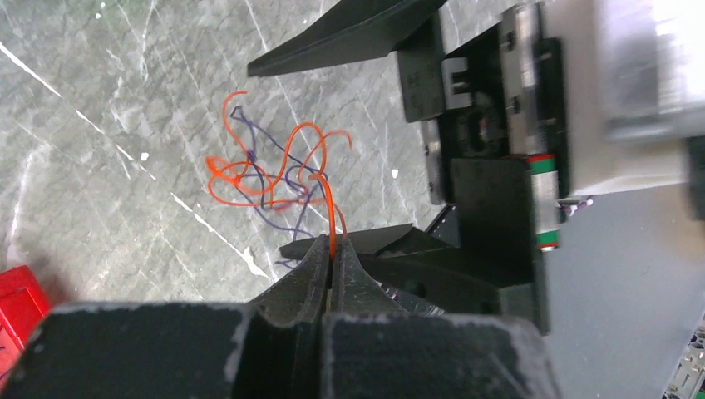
**Question:** Which is closest to the camera between pixel column 504, row 140 and pixel column 89, row 224?
**Answer:** pixel column 504, row 140

**Question:** Find the real distance, not the image one, between pixel column 166, row 82 and pixel column 91, row 215. In cm, please. Digits only.
**Answer:** 13.0

**Question:** Based on this photo, what's the distance between pixel column 504, row 140 and pixel column 199, row 246 (cm)? Digits only.
**Answer:** 28.2

**Question:** I want to know how far pixel column 166, row 82 is from the camera. In cm, please. Digits only.
**Answer:** 31.7

**Question:** Where along the depth axis is pixel column 189, row 94, counting from the camera (cm)? Digits only.
**Answer:** 32.4

